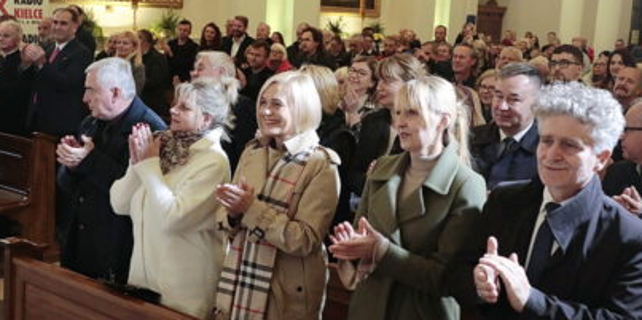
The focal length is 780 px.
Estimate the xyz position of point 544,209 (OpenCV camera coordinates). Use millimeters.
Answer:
(636, 140, 2244)

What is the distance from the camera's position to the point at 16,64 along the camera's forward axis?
6.72m

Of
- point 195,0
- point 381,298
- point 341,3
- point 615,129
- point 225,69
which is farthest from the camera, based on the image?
point 341,3

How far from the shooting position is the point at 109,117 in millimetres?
3547

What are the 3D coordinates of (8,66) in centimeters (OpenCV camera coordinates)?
(-272, -82, 673)

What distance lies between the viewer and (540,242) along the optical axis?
2.23 m

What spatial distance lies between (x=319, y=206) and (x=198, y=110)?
68 centimetres

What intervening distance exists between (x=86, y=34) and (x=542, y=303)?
6.69 metres

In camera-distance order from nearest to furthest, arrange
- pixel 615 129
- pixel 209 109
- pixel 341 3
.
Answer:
pixel 615 129 → pixel 209 109 → pixel 341 3

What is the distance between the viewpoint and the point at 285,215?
9.13 feet

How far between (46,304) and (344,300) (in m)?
1.30

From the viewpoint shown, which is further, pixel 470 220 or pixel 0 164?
pixel 0 164

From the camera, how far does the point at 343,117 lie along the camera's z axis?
4962mm

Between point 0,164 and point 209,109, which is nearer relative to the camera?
point 209,109

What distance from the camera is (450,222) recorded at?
249 cm

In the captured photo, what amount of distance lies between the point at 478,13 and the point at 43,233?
60.4ft

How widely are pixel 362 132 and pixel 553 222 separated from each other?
7.99ft

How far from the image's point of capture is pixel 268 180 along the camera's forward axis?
290cm

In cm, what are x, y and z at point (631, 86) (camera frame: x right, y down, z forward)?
(226, -53, 570)

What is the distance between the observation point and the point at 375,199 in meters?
2.66

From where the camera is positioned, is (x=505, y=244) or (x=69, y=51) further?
(x=69, y=51)

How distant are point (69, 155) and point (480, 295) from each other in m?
2.06

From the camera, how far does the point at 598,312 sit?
2.07 metres
